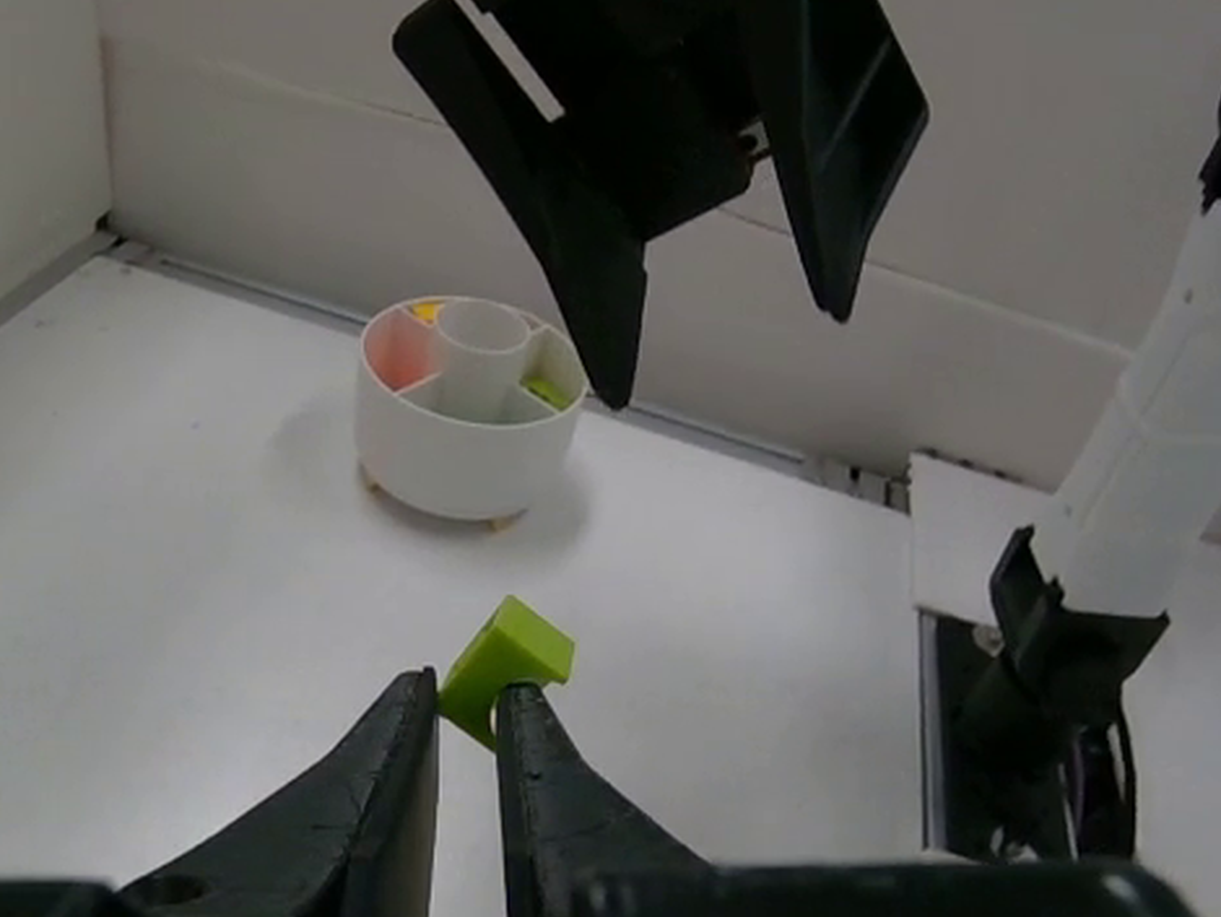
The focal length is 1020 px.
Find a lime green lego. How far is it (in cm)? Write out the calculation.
Pixel: (523, 645)
Opposite edges: (464, 729), (548, 624)
Apparent size = sqrt((548 - 464)**2 + (729 - 624)**2) = 134 px
Actual size ~ 1.9 cm
Distance from the camera = focal length * actual size / apparent size = 1020 * 1.9 / 134 = 14.5 cm
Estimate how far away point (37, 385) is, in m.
0.71
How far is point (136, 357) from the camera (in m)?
0.75
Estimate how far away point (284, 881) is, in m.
0.08
